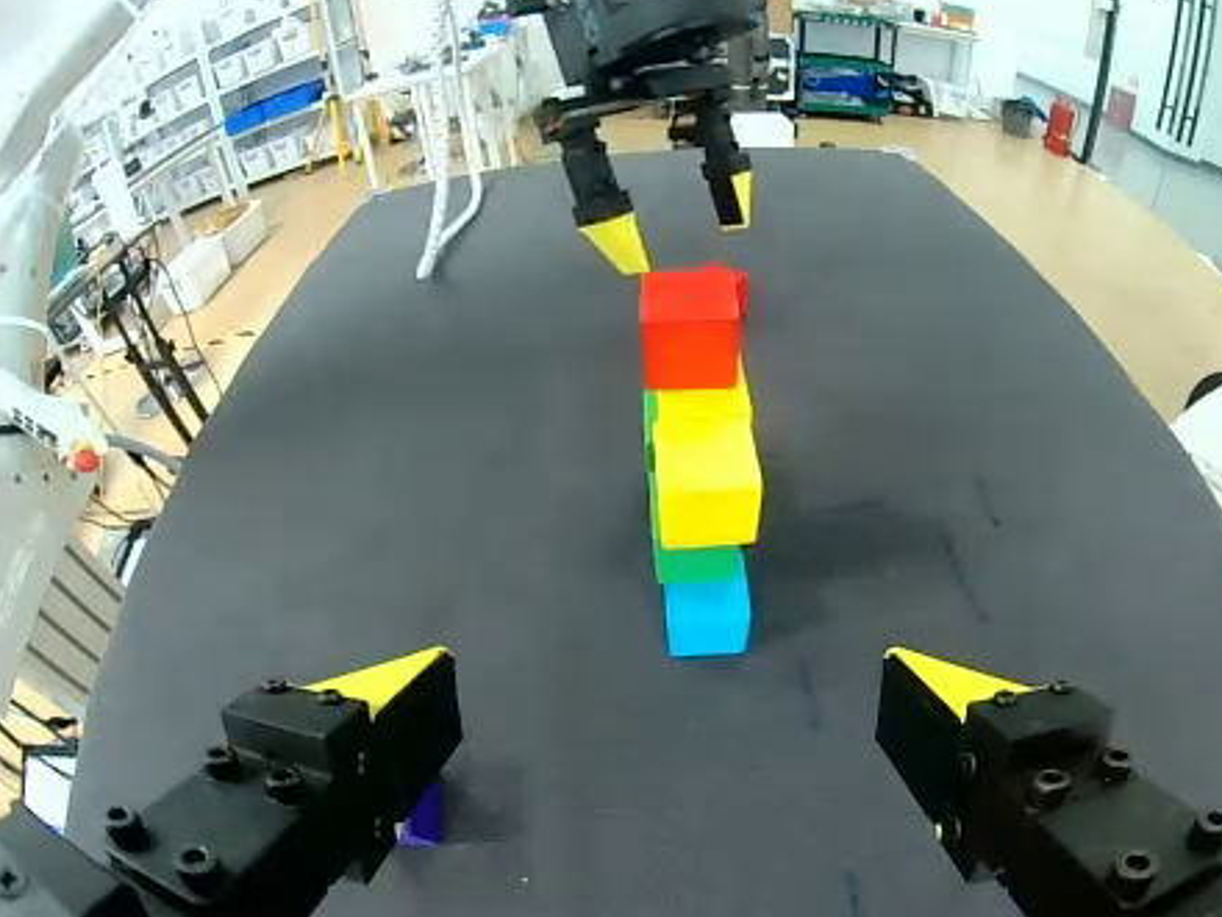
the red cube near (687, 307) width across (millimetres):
30
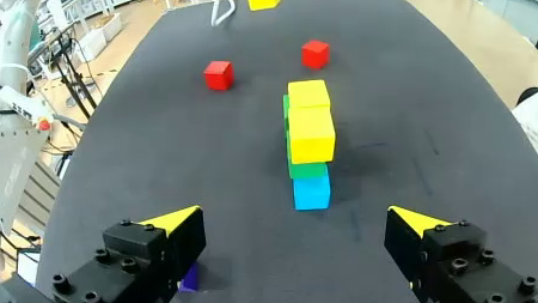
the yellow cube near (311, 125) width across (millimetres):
30
